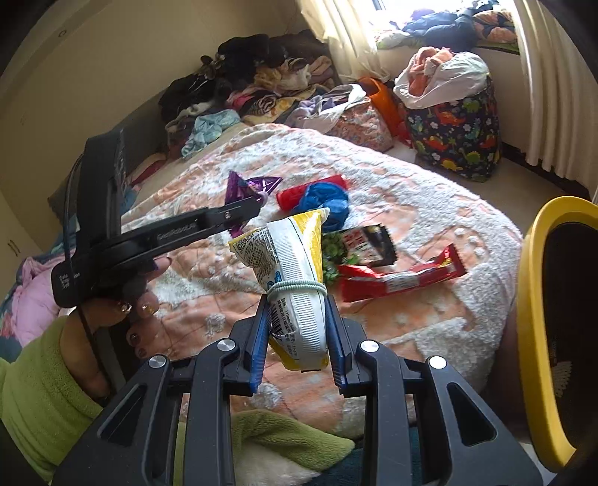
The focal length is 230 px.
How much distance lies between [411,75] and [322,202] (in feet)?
3.275

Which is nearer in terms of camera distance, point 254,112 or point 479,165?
point 479,165

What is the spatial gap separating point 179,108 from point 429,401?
191.4 centimetres

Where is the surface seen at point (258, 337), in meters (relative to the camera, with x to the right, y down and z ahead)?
(-0.016, 0.036, 0.085)

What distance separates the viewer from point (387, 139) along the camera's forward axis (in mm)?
1262

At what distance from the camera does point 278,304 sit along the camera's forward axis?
0.105 metres

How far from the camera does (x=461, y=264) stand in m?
0.159

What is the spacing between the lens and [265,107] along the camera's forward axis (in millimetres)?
1393

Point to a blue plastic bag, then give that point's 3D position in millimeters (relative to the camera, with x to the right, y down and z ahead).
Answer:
(323,199), at (29, -53, 264)

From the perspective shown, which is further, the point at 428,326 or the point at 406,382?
the point at 428,326

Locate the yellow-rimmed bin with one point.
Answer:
(538, 299)

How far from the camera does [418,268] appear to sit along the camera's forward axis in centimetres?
16.7

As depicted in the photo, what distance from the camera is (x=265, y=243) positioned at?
0.126m

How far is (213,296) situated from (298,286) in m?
0.179

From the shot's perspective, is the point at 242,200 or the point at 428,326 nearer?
the point at 428,326

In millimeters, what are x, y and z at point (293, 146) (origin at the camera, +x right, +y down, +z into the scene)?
(-9, -211, 458)

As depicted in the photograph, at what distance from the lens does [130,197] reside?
1071 millimetres

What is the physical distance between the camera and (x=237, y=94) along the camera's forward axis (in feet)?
4.392

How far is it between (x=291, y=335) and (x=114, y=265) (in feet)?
0.334

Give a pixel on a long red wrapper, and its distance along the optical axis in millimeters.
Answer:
(404, 279), 162 millimeters
